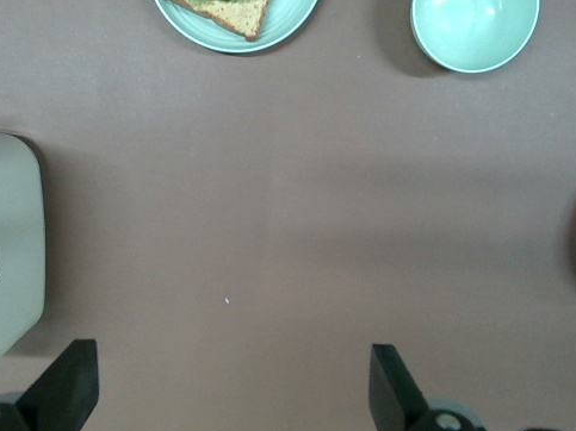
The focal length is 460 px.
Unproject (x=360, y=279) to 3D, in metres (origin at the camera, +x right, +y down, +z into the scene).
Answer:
(0.091, 0.080, 0.594)

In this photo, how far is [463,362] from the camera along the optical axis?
0.627m

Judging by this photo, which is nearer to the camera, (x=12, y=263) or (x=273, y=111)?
(x=12, y=263)

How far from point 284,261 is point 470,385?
0.303m

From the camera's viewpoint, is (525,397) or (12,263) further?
(525,397)

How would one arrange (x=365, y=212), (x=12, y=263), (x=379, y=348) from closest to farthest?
(x=379, y=348) → (x=12, y=263) → (x=365, y=212)

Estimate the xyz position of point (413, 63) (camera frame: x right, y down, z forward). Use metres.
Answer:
(0.148, -0.180, 0.546)

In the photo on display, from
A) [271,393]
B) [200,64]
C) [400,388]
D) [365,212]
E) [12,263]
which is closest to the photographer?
[400,388]

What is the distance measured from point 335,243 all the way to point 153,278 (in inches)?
9.16

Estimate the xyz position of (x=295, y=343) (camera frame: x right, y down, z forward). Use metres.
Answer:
(0.008, 0.165, 0.606)

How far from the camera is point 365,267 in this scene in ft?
1.940

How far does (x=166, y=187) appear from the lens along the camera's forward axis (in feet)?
1.821

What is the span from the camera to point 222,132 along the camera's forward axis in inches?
21.53

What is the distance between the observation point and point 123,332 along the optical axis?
23.19 inches

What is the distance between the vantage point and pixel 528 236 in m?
0.598

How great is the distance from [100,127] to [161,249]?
16.5 cm

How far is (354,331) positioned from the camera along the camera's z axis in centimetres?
60.8

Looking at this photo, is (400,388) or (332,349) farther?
(332,349)

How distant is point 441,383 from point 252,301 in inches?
10.88

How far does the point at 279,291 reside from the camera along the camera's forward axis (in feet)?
1.935

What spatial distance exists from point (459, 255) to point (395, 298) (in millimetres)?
97

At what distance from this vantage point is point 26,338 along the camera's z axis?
0.582m

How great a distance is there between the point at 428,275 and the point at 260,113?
0.294 meters
